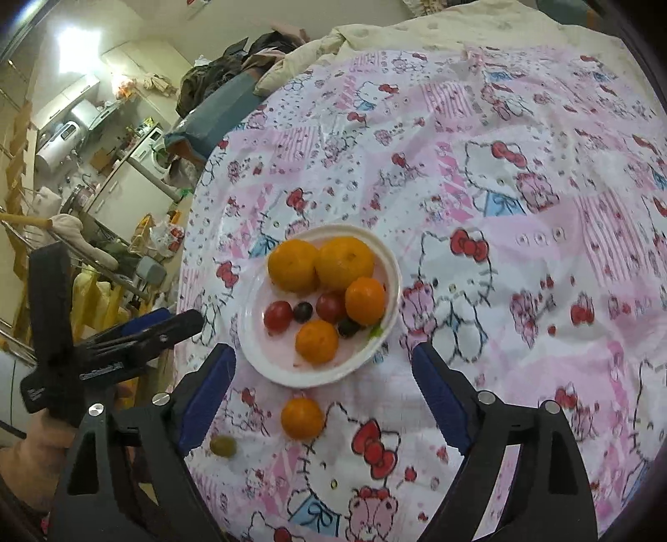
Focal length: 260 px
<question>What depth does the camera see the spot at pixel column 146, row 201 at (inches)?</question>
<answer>approximately 79.7 in</answer>
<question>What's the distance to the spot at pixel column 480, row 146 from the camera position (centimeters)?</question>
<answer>approximately 26.8 cm</answer>
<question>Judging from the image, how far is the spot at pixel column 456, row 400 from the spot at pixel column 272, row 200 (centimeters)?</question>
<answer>approximately 42.1 cm</answer>
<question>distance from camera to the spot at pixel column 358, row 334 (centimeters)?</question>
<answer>approximately 25.2 cm</answer>
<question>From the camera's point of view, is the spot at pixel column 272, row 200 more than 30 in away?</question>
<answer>no</answer>
